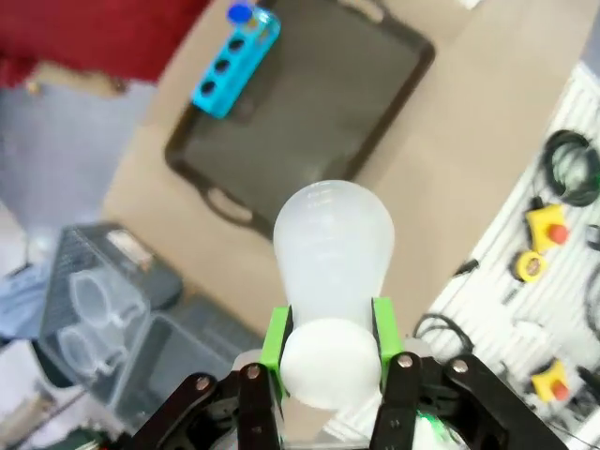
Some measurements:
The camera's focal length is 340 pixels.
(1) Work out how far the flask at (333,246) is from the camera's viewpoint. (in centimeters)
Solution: 17.6 cm.
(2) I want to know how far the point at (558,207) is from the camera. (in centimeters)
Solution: 52.5 cm.
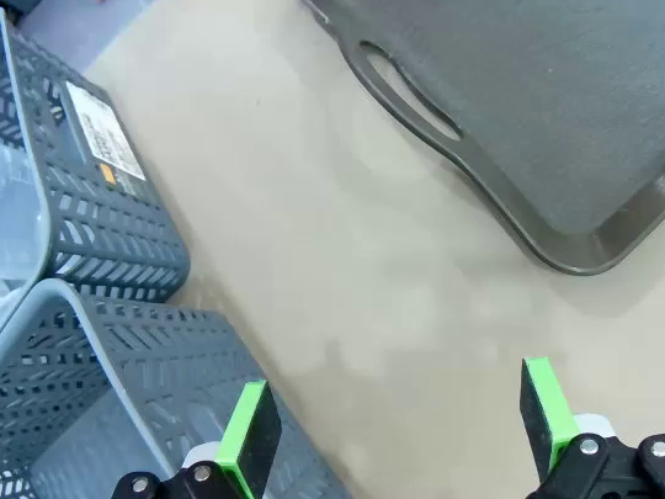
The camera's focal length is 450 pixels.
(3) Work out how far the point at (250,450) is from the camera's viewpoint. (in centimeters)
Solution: 10.9 cm.
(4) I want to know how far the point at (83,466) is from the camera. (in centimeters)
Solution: 29.0 cm.
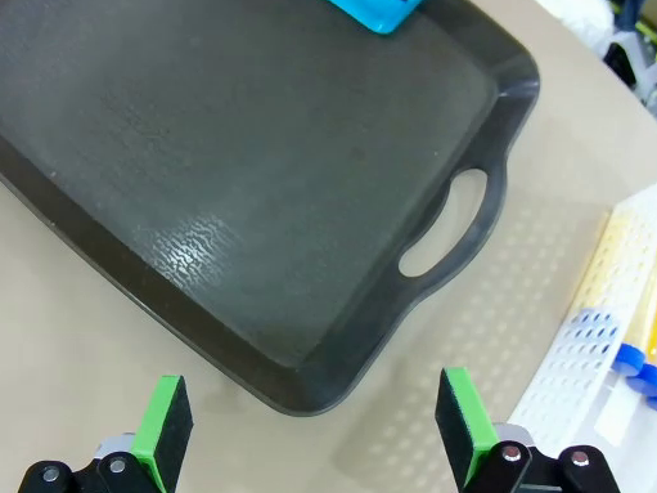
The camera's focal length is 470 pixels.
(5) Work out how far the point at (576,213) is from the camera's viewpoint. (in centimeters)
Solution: 31.3 cm.
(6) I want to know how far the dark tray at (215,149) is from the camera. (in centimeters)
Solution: 26.2 cm.
